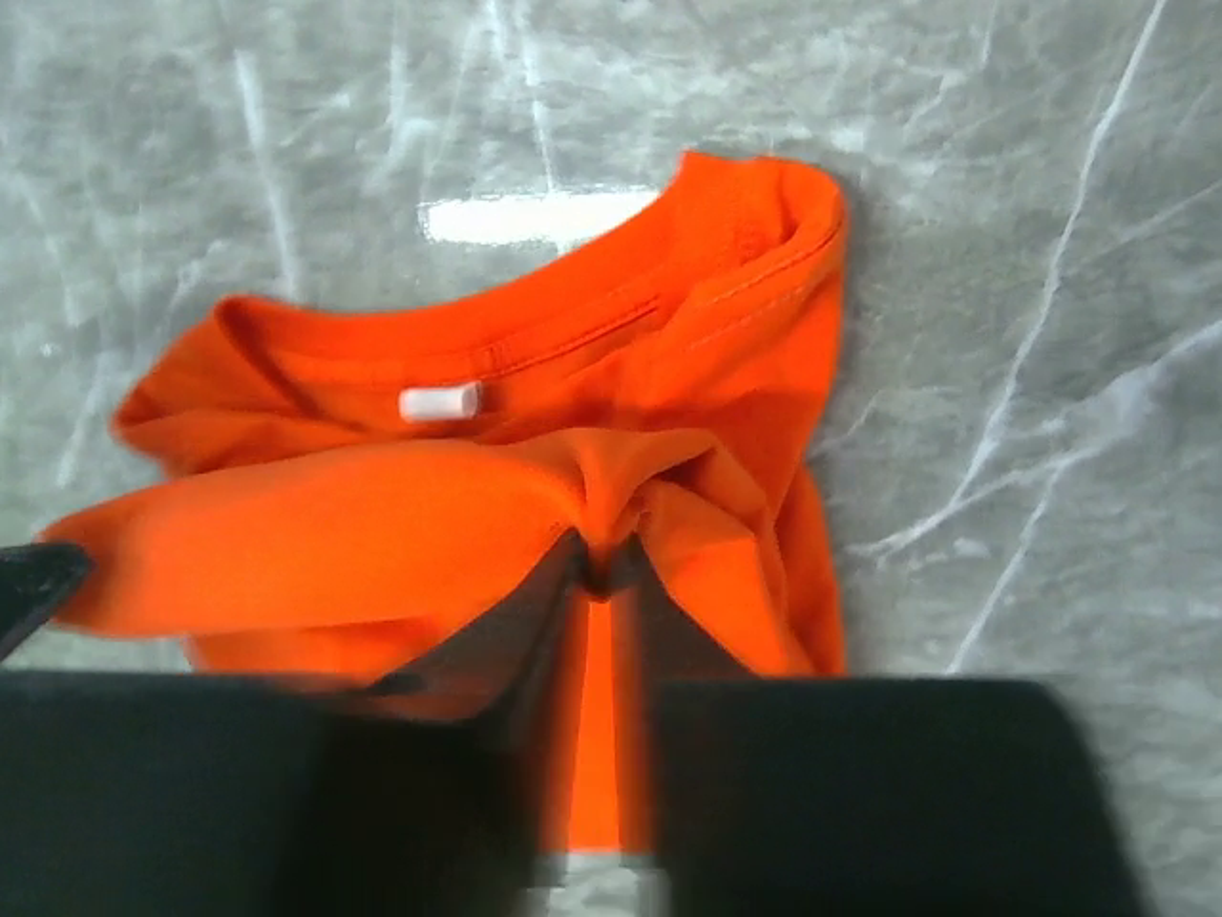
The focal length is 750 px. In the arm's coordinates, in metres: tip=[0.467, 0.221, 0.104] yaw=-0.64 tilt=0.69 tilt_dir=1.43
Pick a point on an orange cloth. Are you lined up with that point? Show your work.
Orange cloth: at (329, 533)
Where the gripper would land if lowered straight down: (667, 487)
Error right in the picture ≈ -0.083 m
Error up in the picture ≈ -0.014 m
Picture right, in the arm's axes = (cos(yaw), sin(yaw)) = (cos(-0.64), sin(-0.64)) = (0.802, -0.597)
Picture up, in the arm's axes = (-sin(yaw), cos(yaw)) = (0.597, 0.802)
Move = error right × picture right + error up × picture up = -0.083 × (0.802, -0.597) + (-0.014) × (0.597, 0.802) = (-0.075, 0.038) m
Goal = tip + move = (0.467, 0.221) + (-0.075, 0.038) = (0.392, 0.259) m
Length of the move = √((-0.075)² + 0.038²) = 0.084 m
Lined up (within 0.02 m)? 0.084 ≥ 0.02, so no
